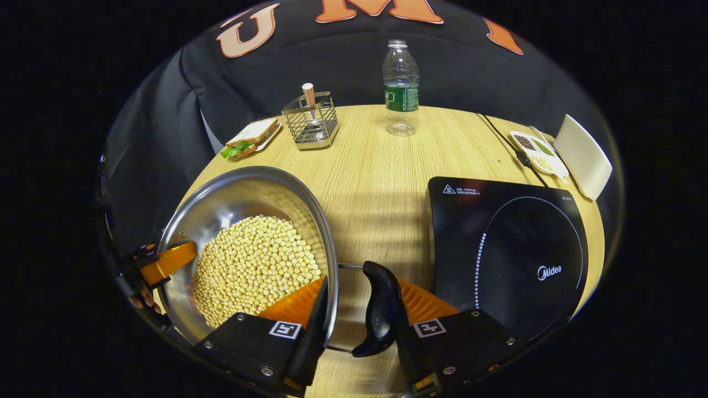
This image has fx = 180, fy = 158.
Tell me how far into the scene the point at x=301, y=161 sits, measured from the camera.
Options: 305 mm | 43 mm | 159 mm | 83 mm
305 mm
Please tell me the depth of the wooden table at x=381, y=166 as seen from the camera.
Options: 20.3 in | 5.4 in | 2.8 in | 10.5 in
10.5 in
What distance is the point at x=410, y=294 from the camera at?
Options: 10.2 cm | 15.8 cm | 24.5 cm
10.2 cm
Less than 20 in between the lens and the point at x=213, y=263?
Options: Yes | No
Yes
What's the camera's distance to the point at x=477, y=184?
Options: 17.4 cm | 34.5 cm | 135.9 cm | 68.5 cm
17.4 cm
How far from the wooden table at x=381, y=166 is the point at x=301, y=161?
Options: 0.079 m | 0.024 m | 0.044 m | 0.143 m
0.143 m
